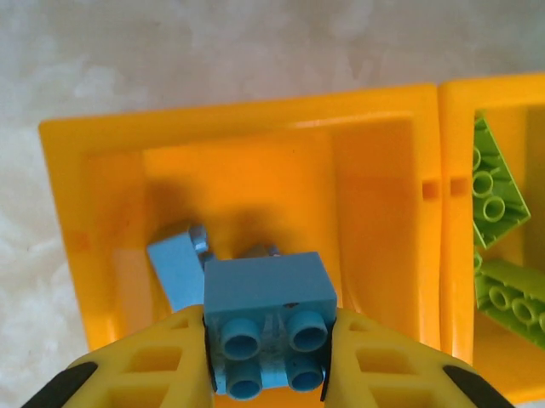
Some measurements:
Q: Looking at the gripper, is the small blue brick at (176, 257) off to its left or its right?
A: Left
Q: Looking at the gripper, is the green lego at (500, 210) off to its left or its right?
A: Right
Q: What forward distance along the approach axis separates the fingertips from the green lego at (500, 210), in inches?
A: Roughly 3.6in
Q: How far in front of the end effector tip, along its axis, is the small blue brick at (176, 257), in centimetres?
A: Roughly 5.3cm
